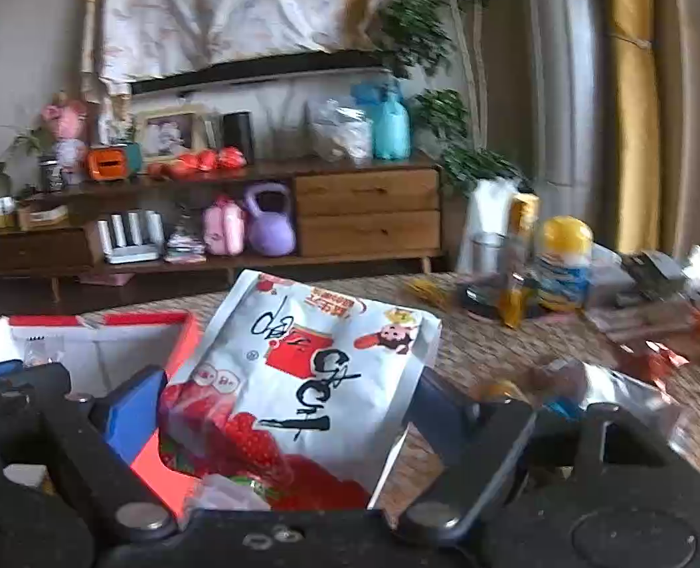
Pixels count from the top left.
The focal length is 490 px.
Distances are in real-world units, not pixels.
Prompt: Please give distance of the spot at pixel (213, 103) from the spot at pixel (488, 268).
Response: Estimated: 1561 mm.

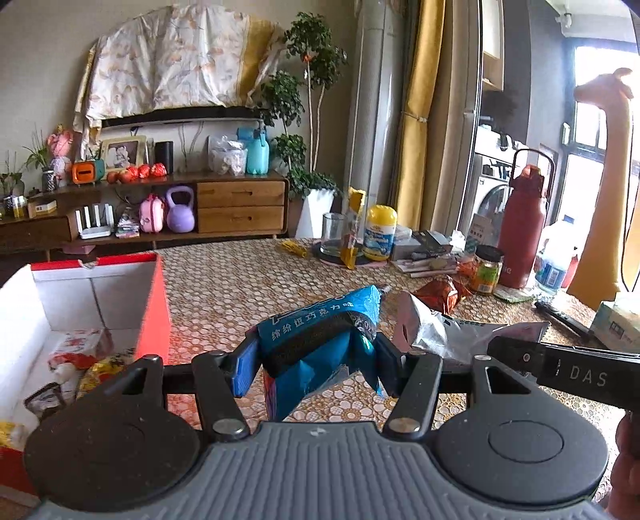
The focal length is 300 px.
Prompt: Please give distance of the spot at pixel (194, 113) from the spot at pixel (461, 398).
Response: Estimated: 1817 mm.

